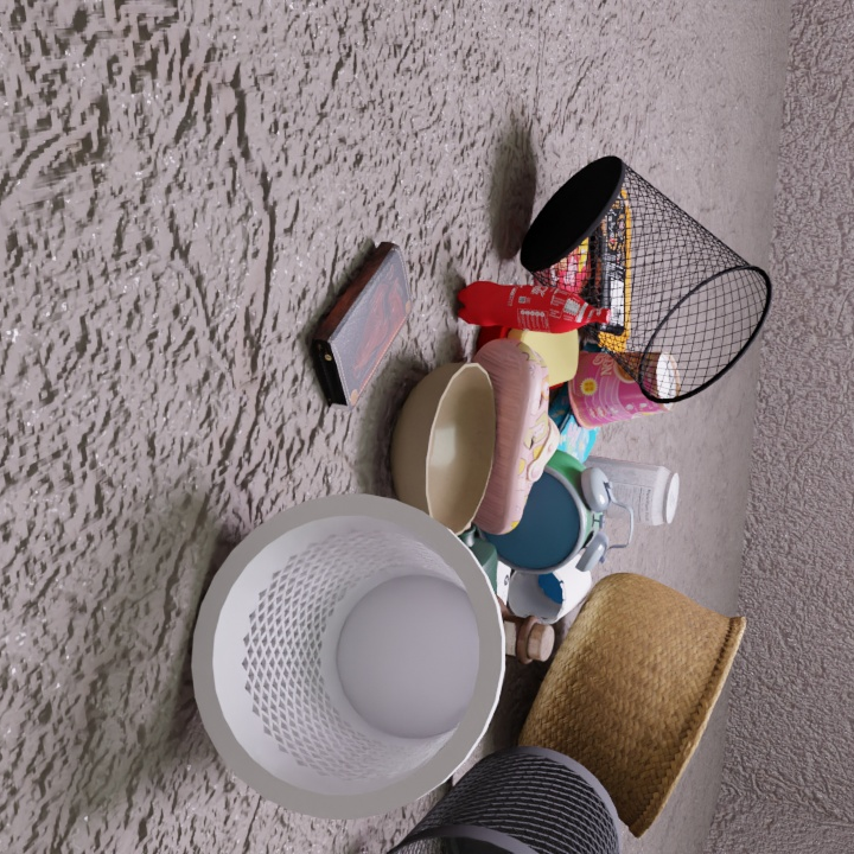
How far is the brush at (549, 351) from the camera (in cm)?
112.7
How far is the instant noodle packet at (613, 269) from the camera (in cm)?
139.3
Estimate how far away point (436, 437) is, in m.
0.92
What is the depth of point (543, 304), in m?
0.97
